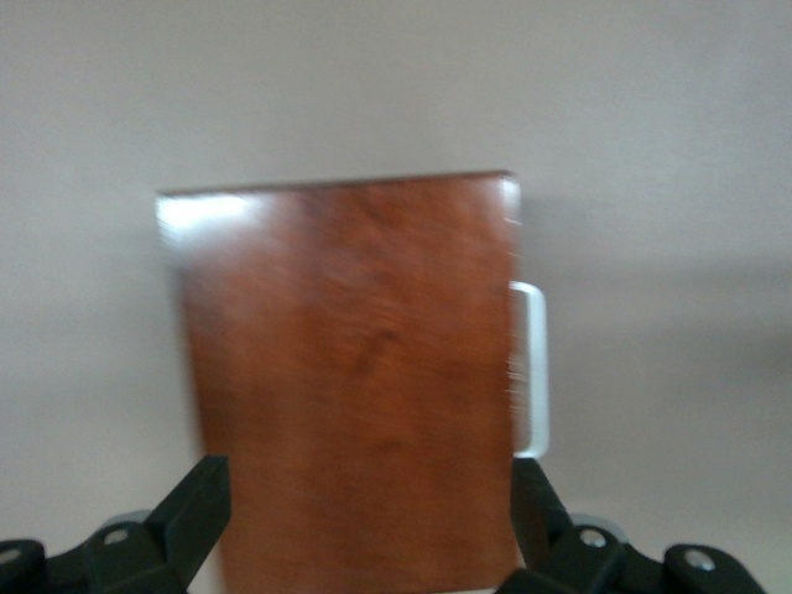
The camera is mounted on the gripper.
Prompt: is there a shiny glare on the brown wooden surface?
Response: yes, near the top left

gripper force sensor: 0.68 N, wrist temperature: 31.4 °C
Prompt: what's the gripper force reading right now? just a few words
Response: it's 0.68 N

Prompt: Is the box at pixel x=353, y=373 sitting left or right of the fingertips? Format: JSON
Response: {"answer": "left"}

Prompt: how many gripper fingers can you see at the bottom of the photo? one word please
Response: two

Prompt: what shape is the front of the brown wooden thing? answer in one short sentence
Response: it's roughly rectangular.

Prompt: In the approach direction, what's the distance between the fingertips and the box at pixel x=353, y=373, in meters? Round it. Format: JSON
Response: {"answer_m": 0.21}

